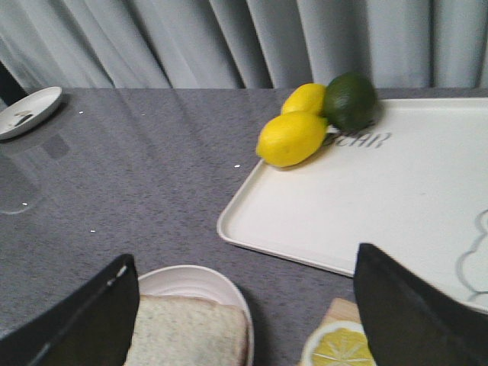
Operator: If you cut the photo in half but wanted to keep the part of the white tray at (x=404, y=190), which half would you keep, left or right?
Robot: right
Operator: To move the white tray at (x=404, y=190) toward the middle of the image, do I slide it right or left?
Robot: left
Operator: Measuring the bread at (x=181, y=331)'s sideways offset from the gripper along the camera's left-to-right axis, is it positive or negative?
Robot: negative
